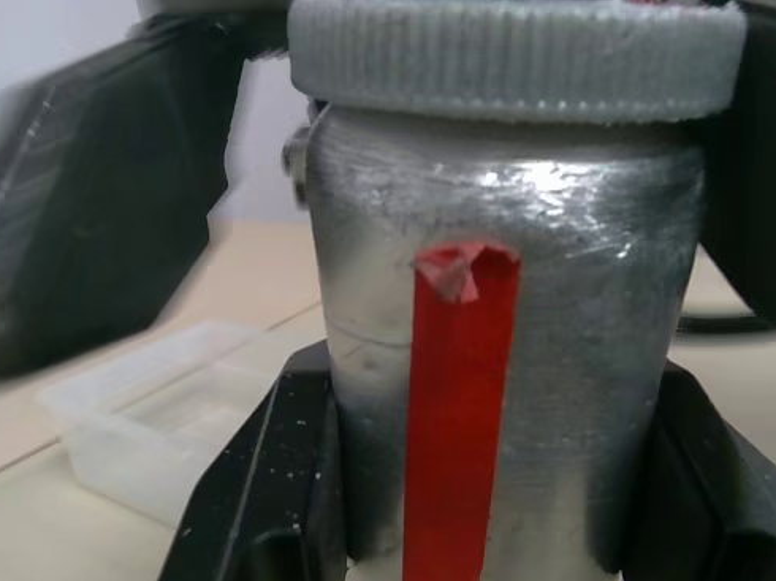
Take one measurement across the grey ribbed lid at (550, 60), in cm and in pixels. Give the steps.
Actual size ~ 4.3 cm
Edge pixels: (291, 52), (739, 66)
Size in pixels = sqrt((739 - 291)**2 + (66 - 52)**2) = 448 px
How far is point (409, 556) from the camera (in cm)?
7.0
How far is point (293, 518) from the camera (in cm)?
6.0
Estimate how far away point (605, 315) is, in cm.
6.0
